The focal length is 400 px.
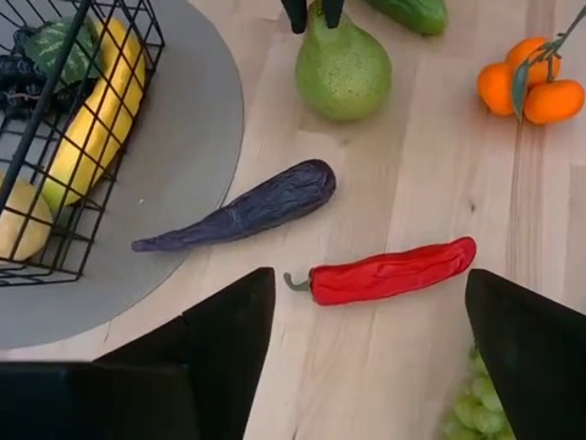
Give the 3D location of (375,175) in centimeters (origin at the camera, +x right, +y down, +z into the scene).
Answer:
(7.2, -3.8, 33.7)

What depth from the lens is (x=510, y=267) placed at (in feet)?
0.970

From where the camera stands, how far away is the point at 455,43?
354 millimetres

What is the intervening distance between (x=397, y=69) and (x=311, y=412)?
30.2 cm

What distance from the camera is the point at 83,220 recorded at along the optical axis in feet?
1.188

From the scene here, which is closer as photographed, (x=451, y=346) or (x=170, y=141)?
(x=451, y=346)

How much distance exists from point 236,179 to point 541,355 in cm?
31.1

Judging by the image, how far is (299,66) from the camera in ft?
1.063

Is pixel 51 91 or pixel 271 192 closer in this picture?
pixel 51 91

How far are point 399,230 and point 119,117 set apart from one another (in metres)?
0.264

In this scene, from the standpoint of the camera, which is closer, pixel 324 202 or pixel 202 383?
pixel 202 383

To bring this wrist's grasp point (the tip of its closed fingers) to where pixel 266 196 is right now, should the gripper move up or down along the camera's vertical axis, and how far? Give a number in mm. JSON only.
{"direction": "up", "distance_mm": 39}

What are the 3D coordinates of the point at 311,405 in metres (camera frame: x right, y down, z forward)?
(0.015, 0.138, 0.291)

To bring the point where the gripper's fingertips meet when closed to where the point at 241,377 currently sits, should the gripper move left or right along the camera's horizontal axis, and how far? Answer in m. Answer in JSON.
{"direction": "left", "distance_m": 0.032}

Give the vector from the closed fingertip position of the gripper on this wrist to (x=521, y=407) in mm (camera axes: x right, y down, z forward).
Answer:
(26, 18, -32)

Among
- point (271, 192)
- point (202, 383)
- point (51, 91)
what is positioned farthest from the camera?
point (271, 192)

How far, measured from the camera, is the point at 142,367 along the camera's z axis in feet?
0.196

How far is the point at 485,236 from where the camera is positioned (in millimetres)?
305

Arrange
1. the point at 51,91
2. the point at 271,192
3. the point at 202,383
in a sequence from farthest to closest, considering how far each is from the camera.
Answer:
the point at 271,192
the point at 51,91
the point at 202,383

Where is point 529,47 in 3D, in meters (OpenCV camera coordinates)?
(0.194, -0.142, 0.306)

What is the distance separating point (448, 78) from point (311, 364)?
27.4 cm

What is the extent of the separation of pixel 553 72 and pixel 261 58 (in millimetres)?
260

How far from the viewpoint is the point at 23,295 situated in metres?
0.350

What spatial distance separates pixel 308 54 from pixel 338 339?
222 millimetres

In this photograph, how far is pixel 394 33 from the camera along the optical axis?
1.211 feet

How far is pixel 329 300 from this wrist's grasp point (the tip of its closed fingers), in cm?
18.2

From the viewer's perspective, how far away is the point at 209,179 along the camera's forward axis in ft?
1.181
